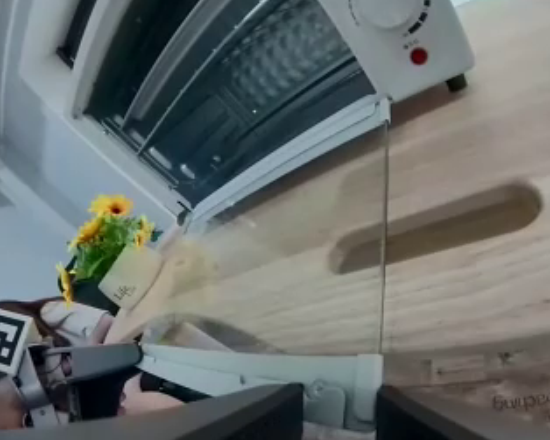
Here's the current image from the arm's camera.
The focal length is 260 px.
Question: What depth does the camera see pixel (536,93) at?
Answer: Around 11.5 cm

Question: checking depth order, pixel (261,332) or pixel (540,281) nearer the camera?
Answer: Pixel (540,281)

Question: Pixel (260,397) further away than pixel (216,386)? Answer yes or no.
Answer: No

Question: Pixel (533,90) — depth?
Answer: Around 12.0 cm

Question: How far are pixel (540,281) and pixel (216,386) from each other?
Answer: Around 17.0 cm

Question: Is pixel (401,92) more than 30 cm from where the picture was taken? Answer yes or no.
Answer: No

